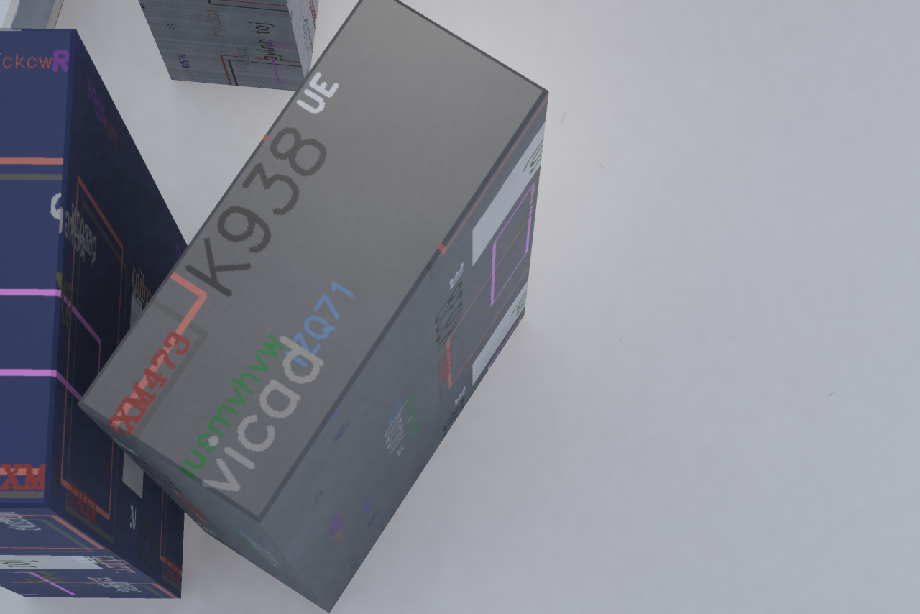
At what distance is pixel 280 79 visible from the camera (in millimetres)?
543

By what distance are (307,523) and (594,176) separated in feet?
0.59

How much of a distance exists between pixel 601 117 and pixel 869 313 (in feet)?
0.29

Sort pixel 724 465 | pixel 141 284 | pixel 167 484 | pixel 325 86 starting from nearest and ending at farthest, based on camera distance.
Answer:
pixel 325 86
pixel 167 484
pixel 141 284
pixel 724 465

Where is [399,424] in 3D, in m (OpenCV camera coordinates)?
(-0.013, 0.025, 0.437)

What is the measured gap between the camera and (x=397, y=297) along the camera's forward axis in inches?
14.04

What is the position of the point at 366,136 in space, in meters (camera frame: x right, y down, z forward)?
(-0.017, -0.030, 0.363)

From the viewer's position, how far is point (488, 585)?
1.709 feet

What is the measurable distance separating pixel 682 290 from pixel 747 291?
0.02 metres

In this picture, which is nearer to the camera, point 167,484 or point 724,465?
point 167,484

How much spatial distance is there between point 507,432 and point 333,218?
18.0 centimetres

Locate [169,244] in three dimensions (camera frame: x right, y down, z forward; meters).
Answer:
(-0.070, -0.015, 0.495)

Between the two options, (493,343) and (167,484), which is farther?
(493,343)

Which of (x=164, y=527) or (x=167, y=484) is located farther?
(x=164, y=527)

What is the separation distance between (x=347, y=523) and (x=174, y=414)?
0.348 ft

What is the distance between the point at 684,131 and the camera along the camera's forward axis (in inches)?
21.59

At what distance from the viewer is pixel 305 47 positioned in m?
0.54

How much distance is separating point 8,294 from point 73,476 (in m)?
0.04

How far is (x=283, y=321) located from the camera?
0.36m

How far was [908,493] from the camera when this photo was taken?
1.725 feet

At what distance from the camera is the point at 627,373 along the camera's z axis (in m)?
0.53

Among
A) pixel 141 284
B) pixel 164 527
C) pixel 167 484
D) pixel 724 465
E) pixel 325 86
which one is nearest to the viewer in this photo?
pixel 325 86

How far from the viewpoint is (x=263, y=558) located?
1.507ft
